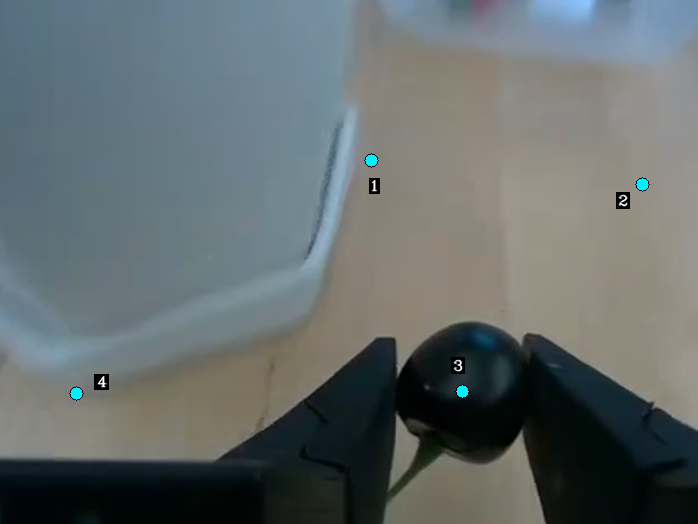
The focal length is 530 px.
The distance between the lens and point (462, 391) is 0.094 m.
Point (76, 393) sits 0.153 m from the camera.
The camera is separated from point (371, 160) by 0.212 m.
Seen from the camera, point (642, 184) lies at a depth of 0.203 m.
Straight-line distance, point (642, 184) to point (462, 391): 0.156 m.
